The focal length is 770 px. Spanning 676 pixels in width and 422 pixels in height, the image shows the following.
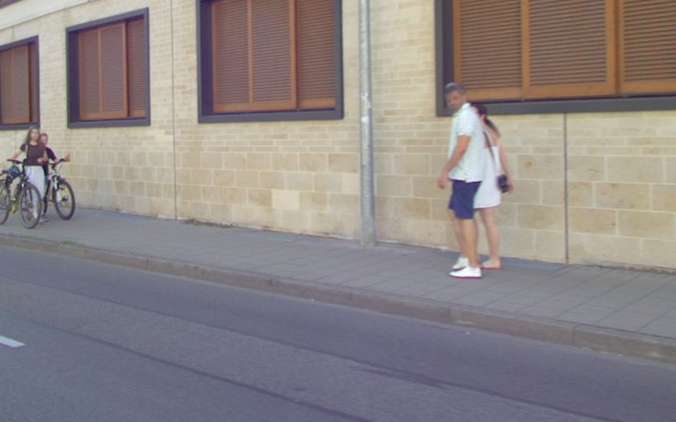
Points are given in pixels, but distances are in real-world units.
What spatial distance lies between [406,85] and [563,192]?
2.24 meters

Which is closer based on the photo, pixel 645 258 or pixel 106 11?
pixel 645 258

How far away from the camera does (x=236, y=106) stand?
39.6ft

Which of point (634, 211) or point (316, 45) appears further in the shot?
point (316, 45)

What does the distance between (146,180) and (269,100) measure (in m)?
3.21

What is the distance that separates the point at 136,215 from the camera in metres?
13.7

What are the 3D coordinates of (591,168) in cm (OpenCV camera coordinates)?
(257, -46, 863)

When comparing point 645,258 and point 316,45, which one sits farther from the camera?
point 316,45

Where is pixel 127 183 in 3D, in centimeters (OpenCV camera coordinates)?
(-390, -47, 1384)

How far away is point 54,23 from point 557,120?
1098 centimetres

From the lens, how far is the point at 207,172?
12296mm

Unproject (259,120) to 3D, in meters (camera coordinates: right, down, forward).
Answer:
(-1.17, -1.30, 11.36)

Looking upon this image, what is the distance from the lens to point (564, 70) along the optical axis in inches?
346

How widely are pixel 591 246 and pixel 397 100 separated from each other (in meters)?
2.80

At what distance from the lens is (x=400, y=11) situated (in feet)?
32.0

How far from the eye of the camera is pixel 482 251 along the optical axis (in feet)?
26.0

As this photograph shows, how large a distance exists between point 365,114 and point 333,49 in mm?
1497

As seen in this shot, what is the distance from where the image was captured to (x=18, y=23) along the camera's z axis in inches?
660

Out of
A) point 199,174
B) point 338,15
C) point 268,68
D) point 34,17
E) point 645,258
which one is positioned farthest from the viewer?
point 34,17

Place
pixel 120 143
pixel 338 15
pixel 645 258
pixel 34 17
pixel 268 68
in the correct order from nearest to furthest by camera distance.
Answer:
pixel 645 258, pixel 338 15, pixel 268 68, pixel 120 143, pixel 34 17

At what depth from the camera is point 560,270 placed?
342 inches

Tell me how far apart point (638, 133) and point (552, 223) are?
1289 millimetres

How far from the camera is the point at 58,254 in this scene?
405 inches
